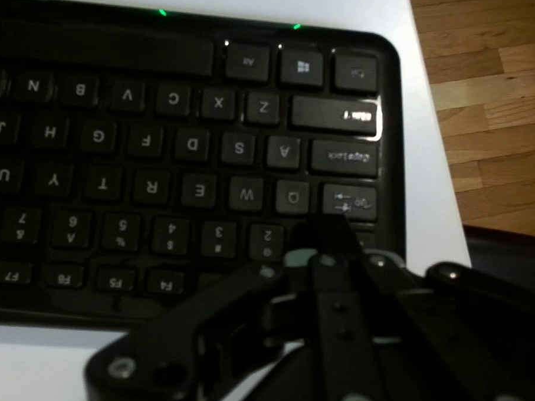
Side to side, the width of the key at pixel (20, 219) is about 1.4 cm.
